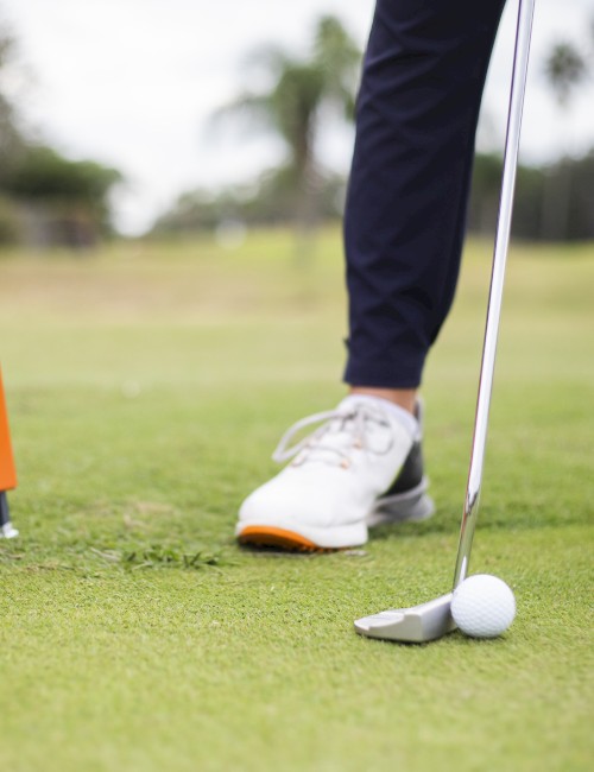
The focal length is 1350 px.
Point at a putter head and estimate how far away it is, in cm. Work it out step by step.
Location: (410, 622)
Edges: (355, 630), (450, 617)
Size in the image = sqrt((450 - 355)^2 + (630 - 617)^2) = 96 px
Actual size ≈ 6.3 cm
Distance from the camera = focal length * actual size / size in the image = 1350 * 6.3 / 96 = 88.6 cm
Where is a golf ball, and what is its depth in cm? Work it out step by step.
Location: (482, 606)
Edges: (461, 583), (505, 630)
Size in the image = sqrt((505 - 461)^2 + (630 - 583)^2) = 64 px
Actual size ≈ 4.2 cm
Distance from the camera = focal length * actual size / size in the image = 1350 * 4.2 / 64 = 88.6 cm
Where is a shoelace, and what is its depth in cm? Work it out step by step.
Location: (330, 431)
Edges: (272, 454), (389, 422)
Size in the image = sqrt((389 - 272)^2 + (454 - 422)^2) = 121 px
Actual size ≈ 10.9 cm
Distance from the camera = focal length * actual size / size in the image = 1350 * 10.9 / 121 = 121.6 cm
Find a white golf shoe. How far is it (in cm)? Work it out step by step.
Location: (340, 479)
Edges: (240, 540), (418, 431)
Size in the image = sqrt((418 - 240)^2 + (540 - 431)^2) = 209 px
Actual size ≈ 18.5 cm
Distance from the camera = focal length * actual size / size in the image = 1350 * 18.5 / 209 = 119.5 cm
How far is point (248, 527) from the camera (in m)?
1.12
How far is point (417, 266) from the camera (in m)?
1.23
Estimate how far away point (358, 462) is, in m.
1.20
